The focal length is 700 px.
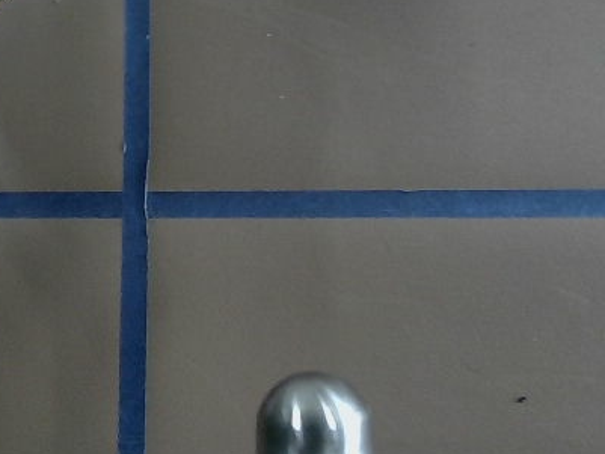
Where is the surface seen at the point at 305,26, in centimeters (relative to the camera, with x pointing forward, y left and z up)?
(25.6, -0.1, 7.4)

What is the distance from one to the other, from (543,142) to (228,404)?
0.476ft

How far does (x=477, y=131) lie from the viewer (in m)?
0.252

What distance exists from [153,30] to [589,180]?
0.167 meters

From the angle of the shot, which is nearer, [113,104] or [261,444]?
[261,444]

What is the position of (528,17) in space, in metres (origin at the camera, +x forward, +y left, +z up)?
(0.253, -0.081, 0.076)

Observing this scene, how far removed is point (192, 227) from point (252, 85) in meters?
0.057

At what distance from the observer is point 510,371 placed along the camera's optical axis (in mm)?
248

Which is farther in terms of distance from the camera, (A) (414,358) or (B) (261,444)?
(A) (414,358)

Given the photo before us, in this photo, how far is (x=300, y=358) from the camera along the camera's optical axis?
0.823 feet

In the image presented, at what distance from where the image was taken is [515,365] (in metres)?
0.249

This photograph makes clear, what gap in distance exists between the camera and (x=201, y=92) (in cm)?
25.7

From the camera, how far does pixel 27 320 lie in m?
0.256

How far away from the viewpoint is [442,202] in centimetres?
25.2

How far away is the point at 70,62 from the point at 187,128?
0.052 metres

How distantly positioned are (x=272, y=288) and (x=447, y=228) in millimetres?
66

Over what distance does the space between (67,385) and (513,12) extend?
21.0cm

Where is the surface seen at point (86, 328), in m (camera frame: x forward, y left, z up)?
(0.255, 0.079, -0.037)

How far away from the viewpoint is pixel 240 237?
0.833 ft

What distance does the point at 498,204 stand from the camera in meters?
0.251
